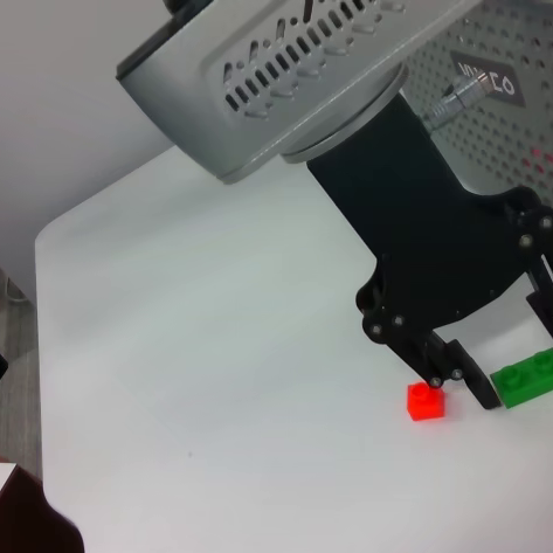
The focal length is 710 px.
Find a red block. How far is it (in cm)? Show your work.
Position in the image: (426, 402)
Opposite edges: (407, 402), (444, 402)
Size in the image = 444 − 407 = 37 px
Real size ≈ 1.7 cm
Distance = focal length × real size ÷ size in the image = 710 × 1.7 ÷ 37 = 32.6 cm
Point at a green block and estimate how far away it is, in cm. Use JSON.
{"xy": [533, 375], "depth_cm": 32.3}
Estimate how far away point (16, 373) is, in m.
2.079
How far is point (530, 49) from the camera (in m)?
0.292
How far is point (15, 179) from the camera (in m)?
0.752
